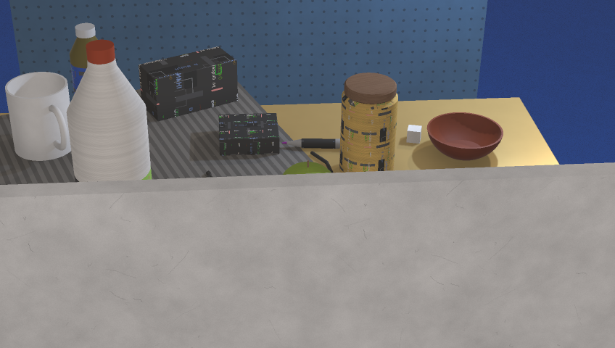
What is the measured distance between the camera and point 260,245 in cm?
87.7

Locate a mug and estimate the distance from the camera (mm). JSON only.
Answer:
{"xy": [39, 115], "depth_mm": 1449}

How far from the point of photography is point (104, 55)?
1080mm

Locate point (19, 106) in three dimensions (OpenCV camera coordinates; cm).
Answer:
(-41.3, -9.6, 144.3)

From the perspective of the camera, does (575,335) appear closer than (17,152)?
Yes

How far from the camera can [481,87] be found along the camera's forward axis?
362.6 centimetres

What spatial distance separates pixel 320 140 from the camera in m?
1.521

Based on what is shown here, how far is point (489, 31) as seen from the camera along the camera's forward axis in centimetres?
406.4

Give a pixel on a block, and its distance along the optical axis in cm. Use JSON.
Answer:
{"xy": [413, 134], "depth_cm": 153.9}

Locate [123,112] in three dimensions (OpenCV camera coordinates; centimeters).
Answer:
(-20.1, -6.8, 109.9)

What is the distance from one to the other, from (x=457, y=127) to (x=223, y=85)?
1.256 feet

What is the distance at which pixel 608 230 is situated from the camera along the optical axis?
2.965ft

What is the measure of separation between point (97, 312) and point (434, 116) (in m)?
0.852

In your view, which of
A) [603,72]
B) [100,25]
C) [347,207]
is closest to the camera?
[347,207]

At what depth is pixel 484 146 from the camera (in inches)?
57.57

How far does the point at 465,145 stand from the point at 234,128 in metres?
0.353

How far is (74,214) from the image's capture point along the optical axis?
843 mm

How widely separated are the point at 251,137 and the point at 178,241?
2.099 feet

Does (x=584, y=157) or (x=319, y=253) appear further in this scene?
(x=584, y=157)
